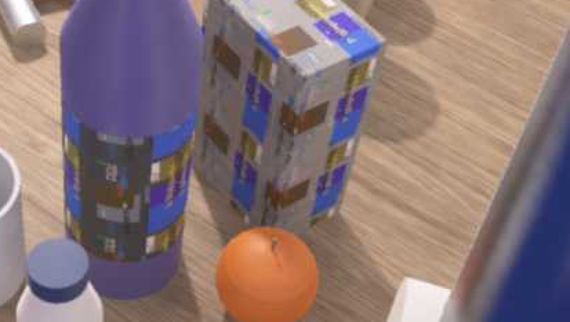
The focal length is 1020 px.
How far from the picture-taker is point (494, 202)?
40.1cm

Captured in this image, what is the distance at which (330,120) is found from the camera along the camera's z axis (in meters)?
0.620

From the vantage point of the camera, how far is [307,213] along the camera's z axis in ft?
2.243

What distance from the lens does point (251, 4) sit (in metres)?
0.605

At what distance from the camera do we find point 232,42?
2.022 ft

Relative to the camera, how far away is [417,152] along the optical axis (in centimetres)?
76.4

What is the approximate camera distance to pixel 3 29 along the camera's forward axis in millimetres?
793

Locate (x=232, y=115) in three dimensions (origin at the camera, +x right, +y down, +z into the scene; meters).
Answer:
(-0.034, -0.029, 0.651)

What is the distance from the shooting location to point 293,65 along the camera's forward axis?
1.884 ft

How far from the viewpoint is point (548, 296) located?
38.4 centimetres
